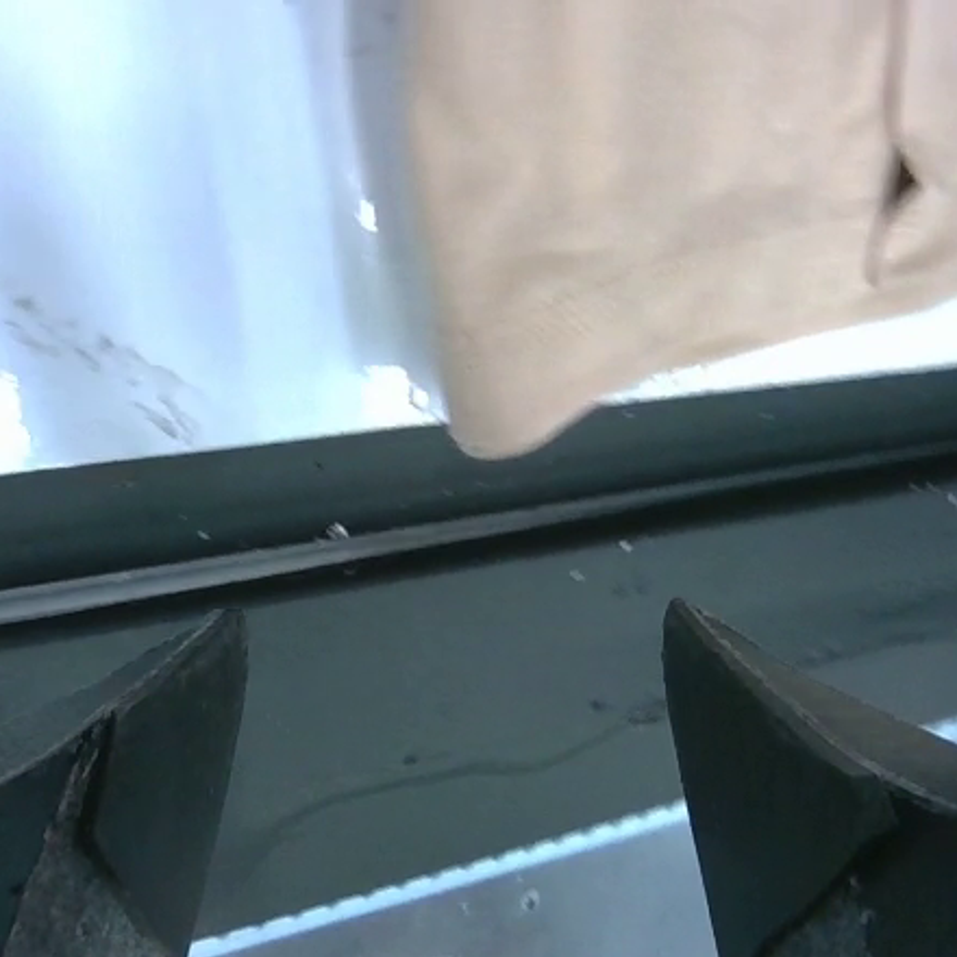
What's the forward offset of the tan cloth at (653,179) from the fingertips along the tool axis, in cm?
It's 8.6 centimetres.

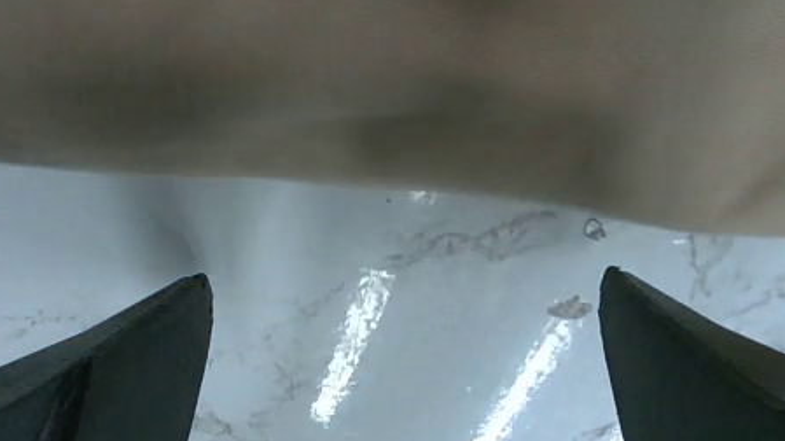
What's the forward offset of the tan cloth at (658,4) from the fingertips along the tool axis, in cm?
It's 2.4 centimetres.

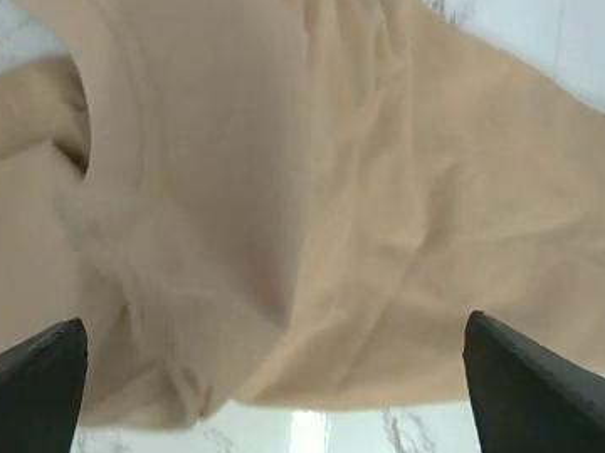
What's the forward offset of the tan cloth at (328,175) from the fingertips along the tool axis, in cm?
It's 17.0 centimetres.

